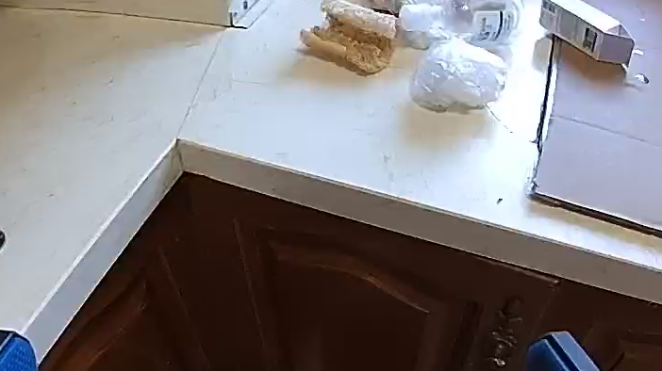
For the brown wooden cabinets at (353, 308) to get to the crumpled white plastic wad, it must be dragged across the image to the right.
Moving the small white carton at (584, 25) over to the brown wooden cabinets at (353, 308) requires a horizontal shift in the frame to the left.
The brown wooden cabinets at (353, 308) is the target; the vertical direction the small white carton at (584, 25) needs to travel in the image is down.
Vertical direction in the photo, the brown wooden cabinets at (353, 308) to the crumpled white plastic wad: up.
